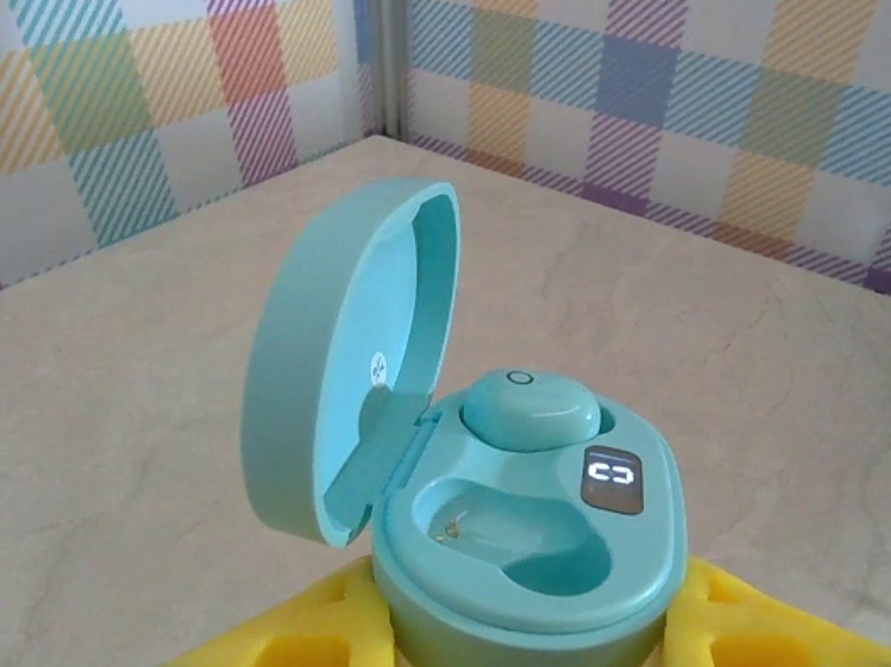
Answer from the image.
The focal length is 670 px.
Suppose a light puff of air blows the tiny rounded pale-blue earbud seen at 519,410 slightly toward the camera's left. Do the tiny rounded pale-blue earbud seen at 519,410 and the lid end up closer together or further apart?
closer together

If a strip of tape covers one side edge of the picture far enough to hide the tiny rounded pale-blue earbud seen at 519,410 but not the lid, which edge is it on: left or right?
right

